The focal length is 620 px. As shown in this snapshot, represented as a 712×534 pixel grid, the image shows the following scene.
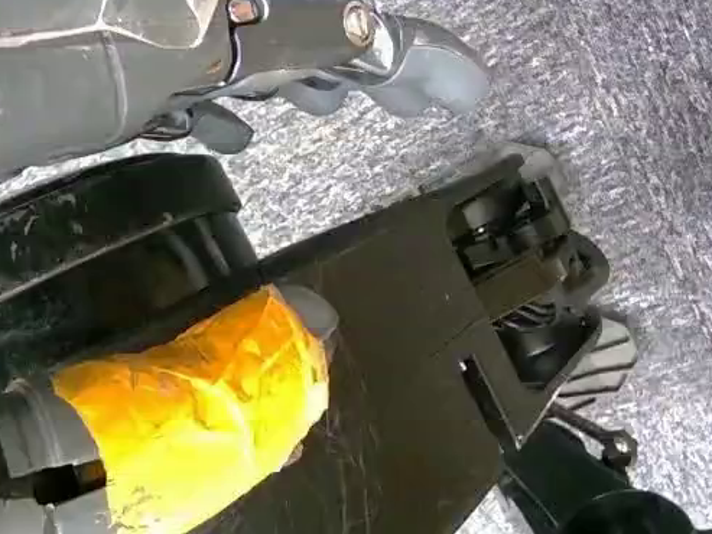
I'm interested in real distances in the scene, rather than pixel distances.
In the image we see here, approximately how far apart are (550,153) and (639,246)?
0.12 meters

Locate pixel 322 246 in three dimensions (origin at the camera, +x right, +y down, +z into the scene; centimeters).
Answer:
(-0.9, -0.5, 16.4)

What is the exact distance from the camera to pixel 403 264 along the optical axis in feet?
0.58

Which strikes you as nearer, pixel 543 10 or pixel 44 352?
pixel 44 352

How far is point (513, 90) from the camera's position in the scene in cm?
59.4

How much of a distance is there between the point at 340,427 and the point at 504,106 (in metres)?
0.51

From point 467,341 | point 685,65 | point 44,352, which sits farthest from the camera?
point 685,65

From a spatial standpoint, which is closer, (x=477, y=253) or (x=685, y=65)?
(x=477, y=253)

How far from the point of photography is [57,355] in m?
0.13

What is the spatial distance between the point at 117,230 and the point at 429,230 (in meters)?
0.09

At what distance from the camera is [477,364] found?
0.19m

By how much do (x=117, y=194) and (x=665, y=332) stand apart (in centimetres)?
58.0

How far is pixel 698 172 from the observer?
55.2cm

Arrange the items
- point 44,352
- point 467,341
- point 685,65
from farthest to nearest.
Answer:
point 685,65 > point 467,341 > point 44,352

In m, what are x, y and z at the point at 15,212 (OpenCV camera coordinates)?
(-0.070, -0.011, 0.126)

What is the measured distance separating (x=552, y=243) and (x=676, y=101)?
15.96 inches

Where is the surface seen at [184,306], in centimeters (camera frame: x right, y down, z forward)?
(-3.9, 0.9, 13.9)

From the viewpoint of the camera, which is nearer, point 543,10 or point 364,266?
point 364,266

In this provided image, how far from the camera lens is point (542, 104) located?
0.59 m

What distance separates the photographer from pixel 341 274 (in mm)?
163

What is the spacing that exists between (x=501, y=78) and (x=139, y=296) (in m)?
0.53

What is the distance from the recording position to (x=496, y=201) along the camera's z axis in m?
0.23

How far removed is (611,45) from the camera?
1.818 ft
